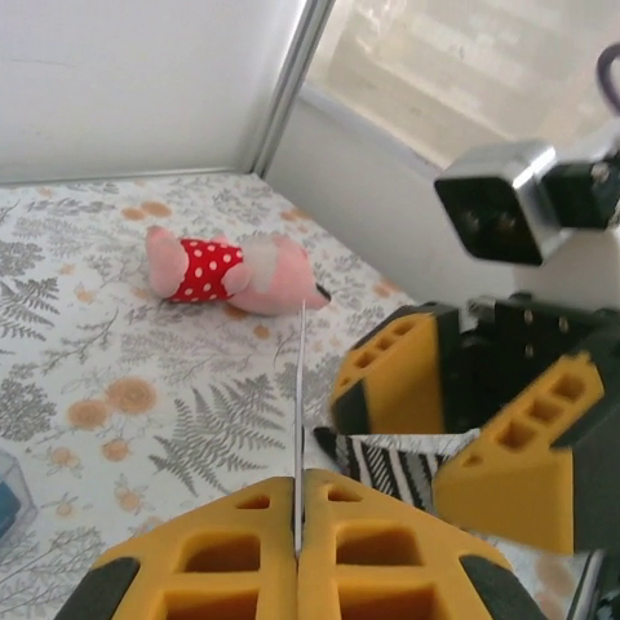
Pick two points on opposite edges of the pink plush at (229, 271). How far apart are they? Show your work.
Physical size ≈ 17.5 cm
Edges: (150, 266), (314, 278)
Size in pixels = sqrt((314 - 150)^2 + (278 - 266)^2) = 164 px
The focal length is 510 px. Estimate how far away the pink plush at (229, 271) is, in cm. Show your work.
Depth = focal length * physical size / size in pixels = 510 * 17.5 / 164 = 54.4 cm
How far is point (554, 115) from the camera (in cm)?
67.8
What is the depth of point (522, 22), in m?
0.672
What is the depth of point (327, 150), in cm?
91.5
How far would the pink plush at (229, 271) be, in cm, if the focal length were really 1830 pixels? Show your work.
Depth = focal length * physical size / size in pixels = 1830 * 17.5 / 164 = 195.3 cm
